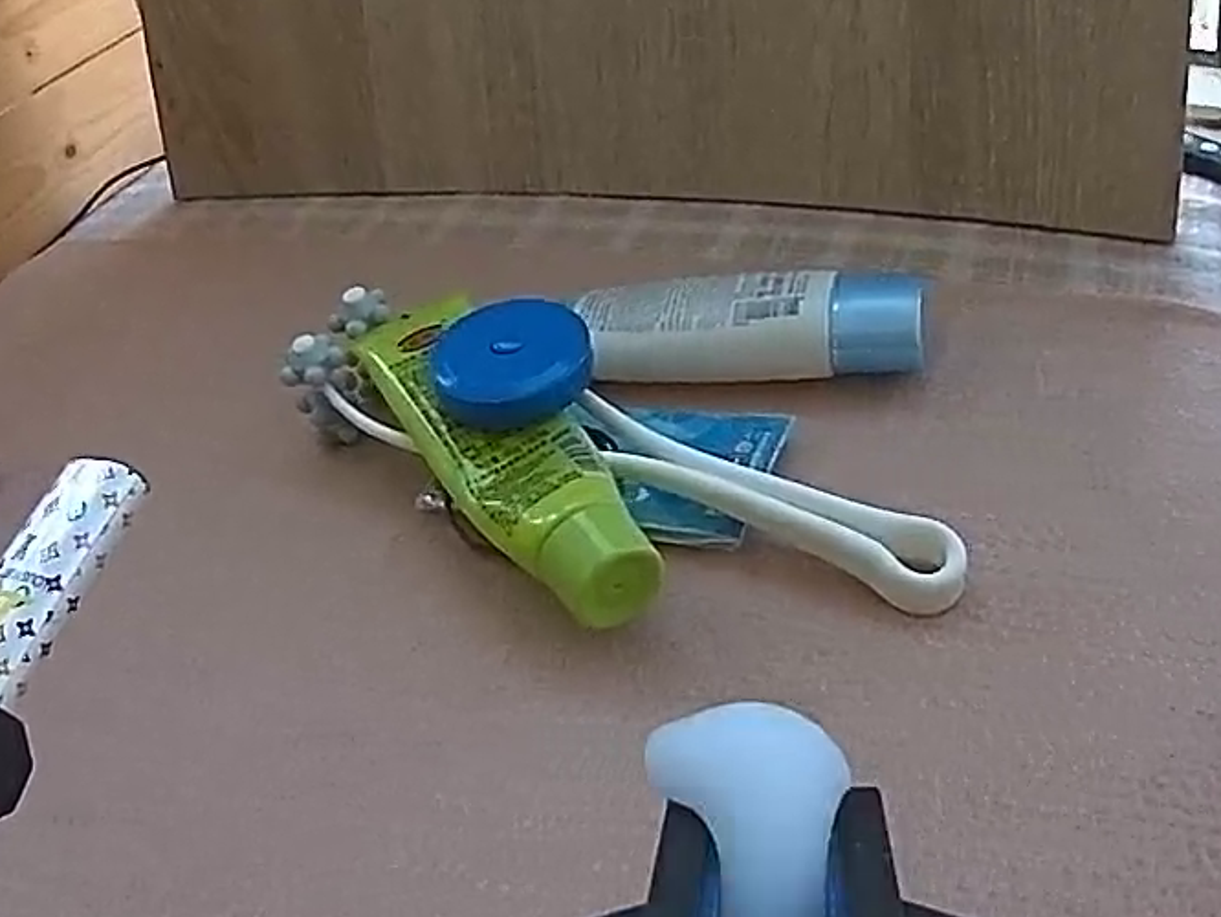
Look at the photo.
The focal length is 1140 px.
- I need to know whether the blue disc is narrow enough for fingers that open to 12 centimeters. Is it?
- Yes
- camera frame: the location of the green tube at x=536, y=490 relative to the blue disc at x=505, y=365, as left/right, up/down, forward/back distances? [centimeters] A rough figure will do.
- Right by 1 centimeter, down by 4 centimeters, back by 2 centimeters
